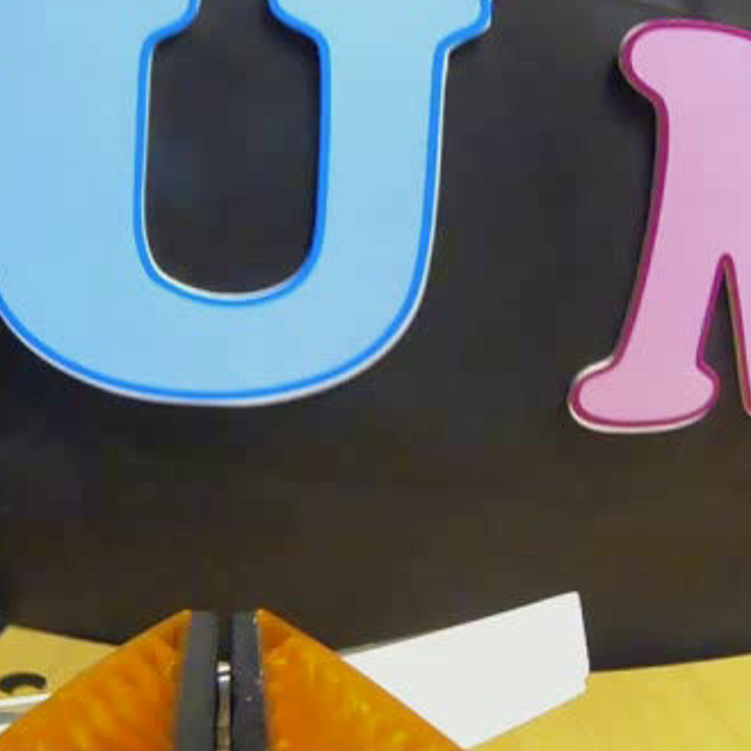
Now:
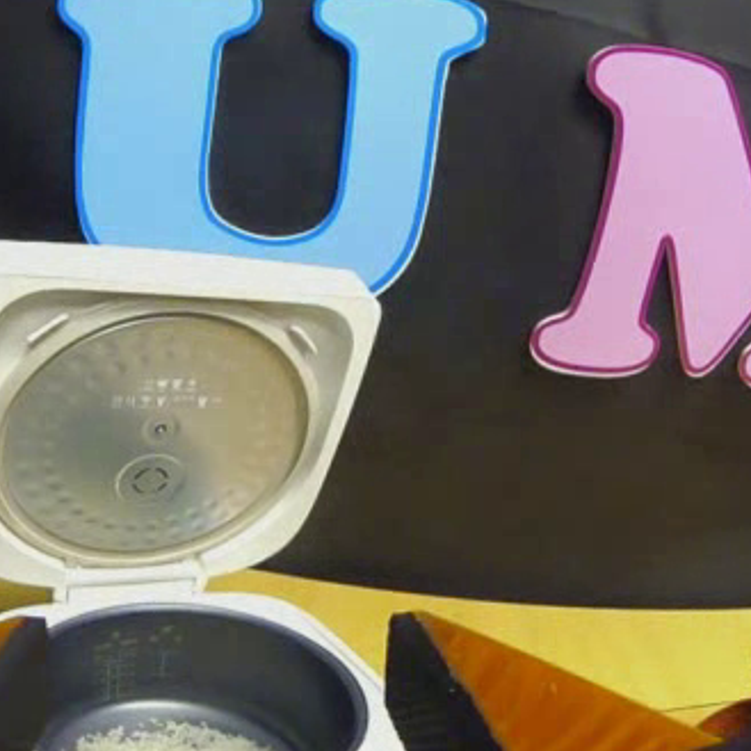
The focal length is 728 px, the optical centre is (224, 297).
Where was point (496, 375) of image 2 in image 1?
[528, 443]
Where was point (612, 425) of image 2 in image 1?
[664, 482]
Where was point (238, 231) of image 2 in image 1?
[187, 289]
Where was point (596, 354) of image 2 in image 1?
[647, 405]
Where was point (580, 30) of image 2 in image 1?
[605, 6]
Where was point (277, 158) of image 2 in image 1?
[233, 189]
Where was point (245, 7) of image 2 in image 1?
out of view
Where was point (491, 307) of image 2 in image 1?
[518, 360]
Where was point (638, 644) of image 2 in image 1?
[688, 700]
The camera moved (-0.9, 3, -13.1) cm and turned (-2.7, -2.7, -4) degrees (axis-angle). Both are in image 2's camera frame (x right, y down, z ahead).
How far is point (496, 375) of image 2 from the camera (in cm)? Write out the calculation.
Same point in image 1: (528, 443)
Lens distortion: too large to triangulate
Depth by eye ≈ 59.2 cm
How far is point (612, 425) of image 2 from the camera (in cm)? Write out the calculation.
Same point in image 1: (664, 482)
Lens distortion: too large to triangulate
Depth by eye ≈ 59.0 cm
